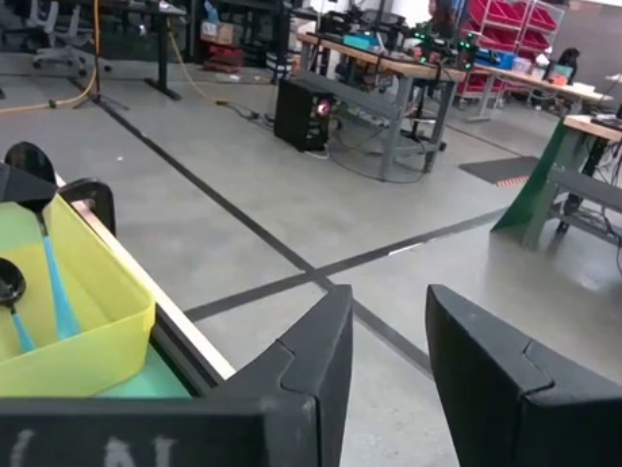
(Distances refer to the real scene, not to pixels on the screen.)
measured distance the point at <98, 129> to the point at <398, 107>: 213 centimetres
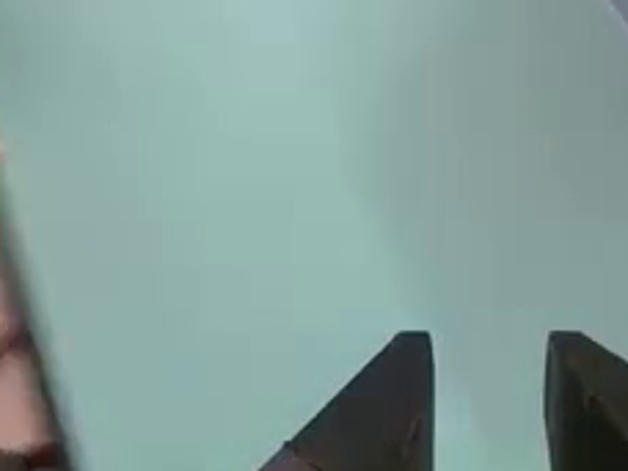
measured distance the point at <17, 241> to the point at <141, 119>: 10 centimetres
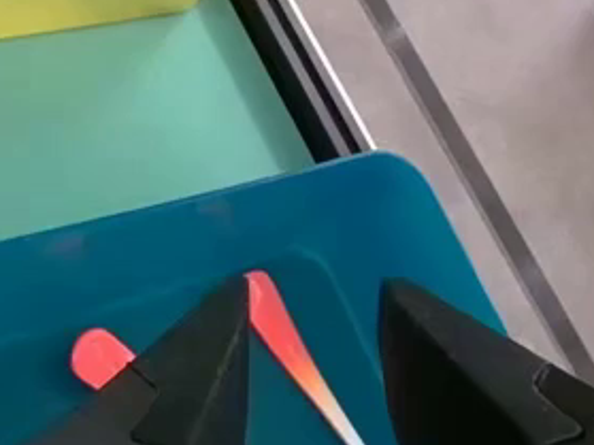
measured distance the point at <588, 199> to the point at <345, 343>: 170 centimetres
